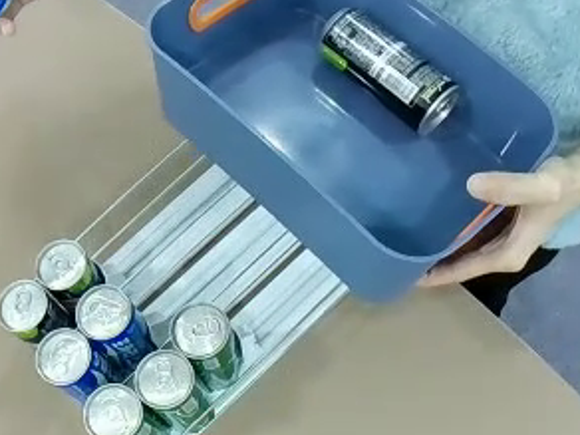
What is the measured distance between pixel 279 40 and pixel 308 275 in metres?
0.254

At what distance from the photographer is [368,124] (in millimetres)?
610

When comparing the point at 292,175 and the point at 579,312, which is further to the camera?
the point at 579,312

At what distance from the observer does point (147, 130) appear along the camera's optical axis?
0.858 metres

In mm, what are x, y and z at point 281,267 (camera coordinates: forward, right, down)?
(770, -9, 53)

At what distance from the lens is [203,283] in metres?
0.765

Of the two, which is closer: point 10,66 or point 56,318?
point 56,318

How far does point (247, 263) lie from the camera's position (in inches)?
30.41

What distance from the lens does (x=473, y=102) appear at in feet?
1.903

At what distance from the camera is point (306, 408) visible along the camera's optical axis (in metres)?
0.707

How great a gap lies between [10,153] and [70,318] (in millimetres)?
280

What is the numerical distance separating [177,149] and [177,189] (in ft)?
0.181

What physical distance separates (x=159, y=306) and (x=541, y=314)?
48.84 inches

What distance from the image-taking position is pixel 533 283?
1751 mm

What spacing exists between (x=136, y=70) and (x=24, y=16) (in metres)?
0.210

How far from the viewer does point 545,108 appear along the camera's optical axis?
1.736ft

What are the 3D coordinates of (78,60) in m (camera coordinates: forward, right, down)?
(0.911, -0.275, -0.215)

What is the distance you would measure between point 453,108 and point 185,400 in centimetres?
33.1

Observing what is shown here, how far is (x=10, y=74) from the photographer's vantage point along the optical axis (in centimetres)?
90.8

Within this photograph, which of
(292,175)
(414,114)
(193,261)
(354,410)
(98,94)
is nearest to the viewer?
(292,175)

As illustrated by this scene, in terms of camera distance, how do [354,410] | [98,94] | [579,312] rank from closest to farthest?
[354,410] < [98,94] < [579,312]

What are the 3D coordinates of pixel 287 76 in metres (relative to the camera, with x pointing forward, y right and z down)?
(0.631, -0.001, -0.126)

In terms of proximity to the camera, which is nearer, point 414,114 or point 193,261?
point 414,114
